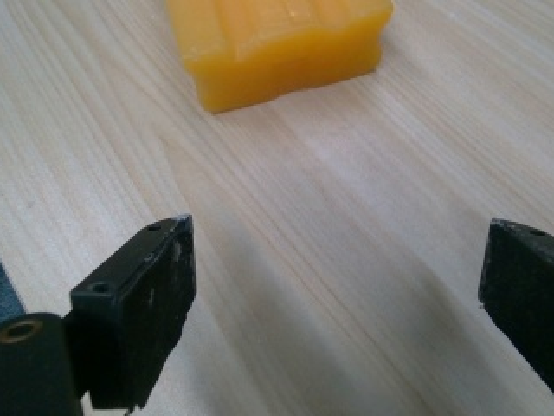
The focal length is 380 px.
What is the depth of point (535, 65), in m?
0.151
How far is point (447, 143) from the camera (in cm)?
14.0
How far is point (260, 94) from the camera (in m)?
0.141
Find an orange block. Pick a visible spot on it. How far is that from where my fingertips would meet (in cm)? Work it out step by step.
Where the fingertips would meet: at (330, 229), depth ≈ 11.2 cm
Orange block: at (264, 47), depth ≈ 12.1 cm
Ahead = object depth - fingertip depth = 12.1 - 11.2 = 0.9 cm
Right of the fingertips ≈ -2.1 cm
Down from the fingertips ≈ -5.8 cm
Total distance = √(ahead² + right² + down²) = √(0.9² + (-2.1)² + (-5.8)²) = 6.2 cm
